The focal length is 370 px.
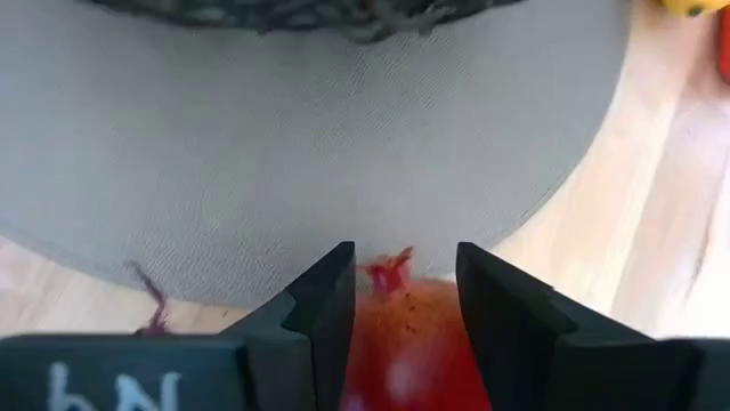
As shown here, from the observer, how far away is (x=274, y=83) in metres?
0.153

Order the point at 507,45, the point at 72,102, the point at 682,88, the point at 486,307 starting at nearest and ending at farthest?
the point at 486,307, the point at 72,102, the point at 507,45, the point at 682,88

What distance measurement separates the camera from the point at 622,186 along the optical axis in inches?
7.91

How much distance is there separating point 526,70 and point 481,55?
0.027 m

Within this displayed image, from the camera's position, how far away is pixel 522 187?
0.183 metres

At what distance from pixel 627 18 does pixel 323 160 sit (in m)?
0.202

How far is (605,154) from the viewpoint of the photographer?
0.654 feet

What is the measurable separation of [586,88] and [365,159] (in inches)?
5.31

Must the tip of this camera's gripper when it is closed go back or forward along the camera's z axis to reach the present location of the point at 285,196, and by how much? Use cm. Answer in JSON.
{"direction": "forward", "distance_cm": 4.2}

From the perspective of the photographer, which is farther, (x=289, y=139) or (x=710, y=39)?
(x=710, y=39)

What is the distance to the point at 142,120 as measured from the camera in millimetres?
138

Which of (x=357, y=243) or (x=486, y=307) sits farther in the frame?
(x=357, y=243)

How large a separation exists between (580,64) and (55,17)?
0.793 ft

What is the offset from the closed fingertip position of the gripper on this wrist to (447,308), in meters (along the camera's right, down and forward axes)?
(0.015, 0.013, 0.002)

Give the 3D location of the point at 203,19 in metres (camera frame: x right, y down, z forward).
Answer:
(-0.066, -0.074, 0.146)

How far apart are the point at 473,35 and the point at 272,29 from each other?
0.098 meters

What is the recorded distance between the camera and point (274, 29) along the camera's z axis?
0.509ft

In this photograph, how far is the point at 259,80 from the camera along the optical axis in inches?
5.96

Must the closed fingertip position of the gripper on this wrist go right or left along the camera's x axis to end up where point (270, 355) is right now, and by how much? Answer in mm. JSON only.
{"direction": "left", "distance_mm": 22}

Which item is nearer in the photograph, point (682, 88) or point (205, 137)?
point (205, 137)

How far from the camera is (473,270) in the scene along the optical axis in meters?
0.089

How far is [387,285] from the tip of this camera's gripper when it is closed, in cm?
1.1

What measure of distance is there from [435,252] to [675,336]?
0.539ft

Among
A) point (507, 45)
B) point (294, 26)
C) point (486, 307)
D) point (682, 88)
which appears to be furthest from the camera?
point (682, 88)

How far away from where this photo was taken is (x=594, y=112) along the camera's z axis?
0.654 feet

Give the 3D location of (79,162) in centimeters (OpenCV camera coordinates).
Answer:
(-10.4, -1.5, 13.2)

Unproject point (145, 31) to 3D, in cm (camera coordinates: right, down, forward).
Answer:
(-8.6, -6.7, 14.1)
